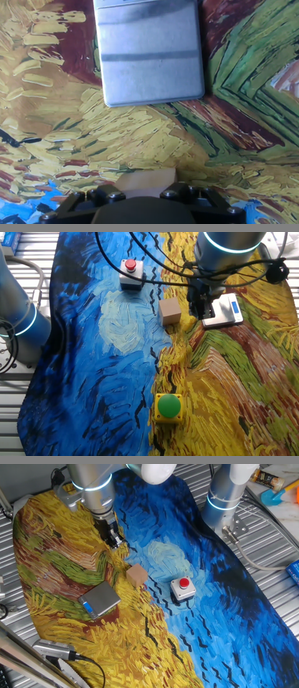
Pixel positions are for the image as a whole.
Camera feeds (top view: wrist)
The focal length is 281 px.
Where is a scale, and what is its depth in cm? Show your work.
Pixel: (150, 51)
Endpoints: (99, 54), (200, 45)
Size in the image = sqrt((200 - 99)**2 + (54 - 45)**2) = 101 px
Actual size ~ 10.0 cm
Depth = focal length * actual size / size in the image = 281 * 10.0 / 101 = 27.8 cm
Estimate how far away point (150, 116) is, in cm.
29.0
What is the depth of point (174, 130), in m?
0.287
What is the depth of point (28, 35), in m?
0.299
